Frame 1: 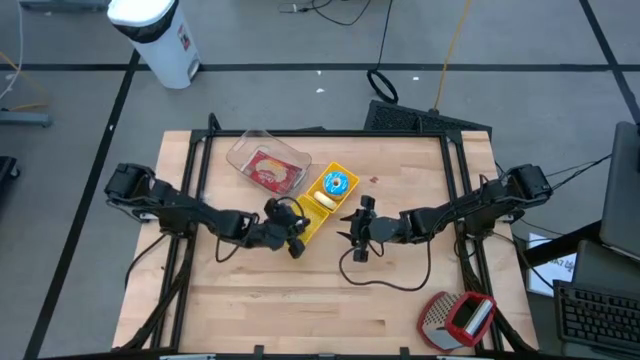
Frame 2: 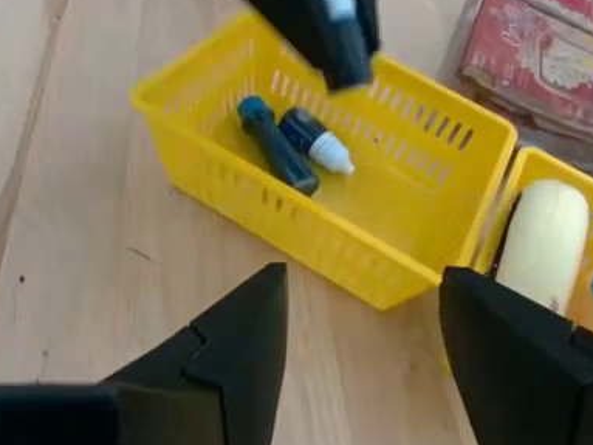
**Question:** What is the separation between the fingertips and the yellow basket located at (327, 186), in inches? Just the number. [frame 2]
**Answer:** 6.5

